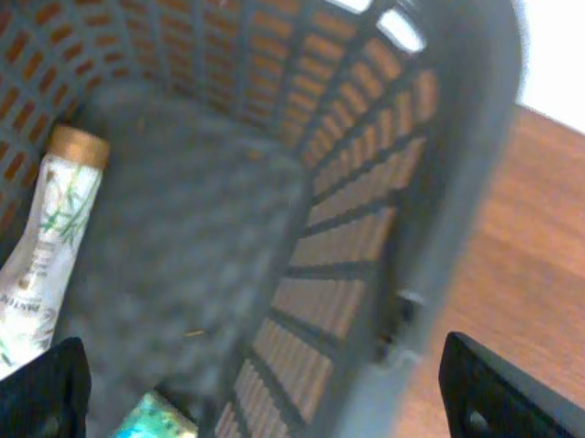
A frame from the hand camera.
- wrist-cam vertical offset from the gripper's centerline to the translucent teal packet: 23.9 centimetres down
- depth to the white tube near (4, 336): 34.7 centimetres
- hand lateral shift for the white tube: 20.3 centimetres to the left
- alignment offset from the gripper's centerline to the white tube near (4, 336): 20.3 centimetres to the left; 17.5 centimetres down
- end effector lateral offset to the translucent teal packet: 8.5 centimetres to the left
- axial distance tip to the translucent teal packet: 16.3 centimetres
